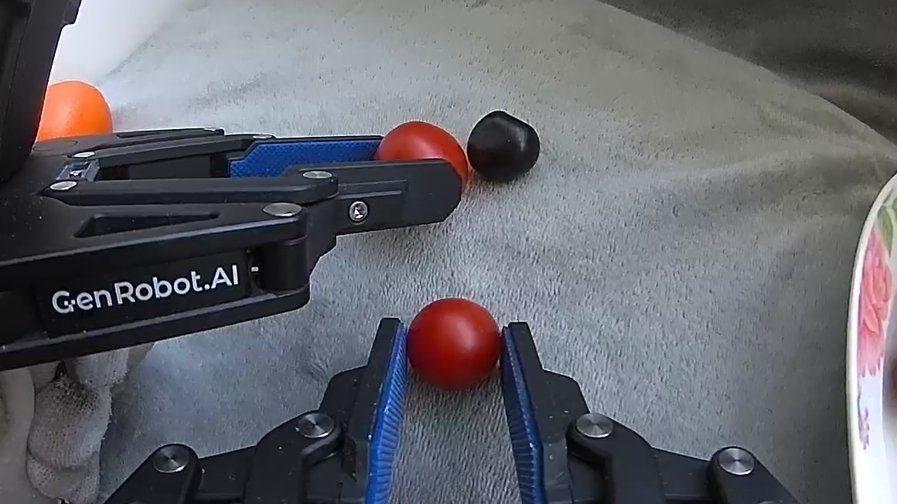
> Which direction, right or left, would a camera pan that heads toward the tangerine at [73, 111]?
left
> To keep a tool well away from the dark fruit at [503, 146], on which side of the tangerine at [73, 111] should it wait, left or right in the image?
left
